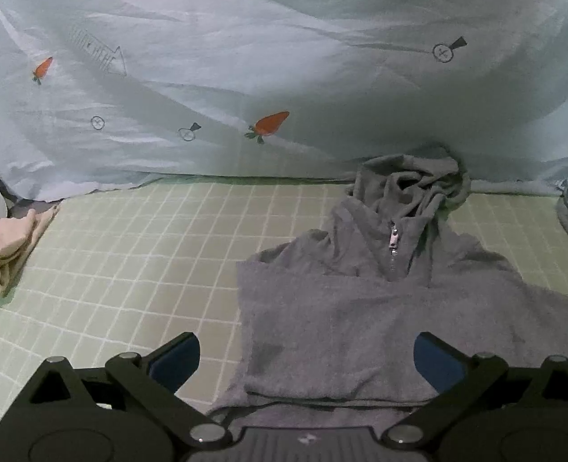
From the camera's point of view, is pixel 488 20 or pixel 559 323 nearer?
pixel 559 323

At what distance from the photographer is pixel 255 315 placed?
33.9 centimetres

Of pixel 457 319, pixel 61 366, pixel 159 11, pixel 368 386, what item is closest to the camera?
pixel 61 366

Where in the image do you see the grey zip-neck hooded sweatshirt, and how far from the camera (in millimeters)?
[352, 303], 340 millimeters

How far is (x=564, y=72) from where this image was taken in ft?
1.131

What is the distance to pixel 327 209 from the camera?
490mm

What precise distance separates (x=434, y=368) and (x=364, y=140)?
0.425m

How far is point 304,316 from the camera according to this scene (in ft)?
1.086

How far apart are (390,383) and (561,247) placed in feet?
1.201

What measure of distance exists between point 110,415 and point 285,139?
474 millimetres

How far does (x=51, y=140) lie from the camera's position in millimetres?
572

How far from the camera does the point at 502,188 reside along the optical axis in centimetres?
49.0

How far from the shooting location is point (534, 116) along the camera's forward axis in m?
0.416

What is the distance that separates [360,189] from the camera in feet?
1.550

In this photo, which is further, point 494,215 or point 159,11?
point 494,215

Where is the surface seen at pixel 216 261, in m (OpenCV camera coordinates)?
(-0.086, 0.038, 0.426)

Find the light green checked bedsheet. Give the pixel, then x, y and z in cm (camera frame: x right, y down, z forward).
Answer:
(128,262), at (-22.3, 4.1, 44.2)

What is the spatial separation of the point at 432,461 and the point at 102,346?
0.384m

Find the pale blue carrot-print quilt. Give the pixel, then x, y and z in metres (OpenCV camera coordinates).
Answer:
(262, 42), at (-0.033, -0.256, 0.405)

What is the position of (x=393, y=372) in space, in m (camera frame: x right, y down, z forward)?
(0.097, 0.127, 0.271)
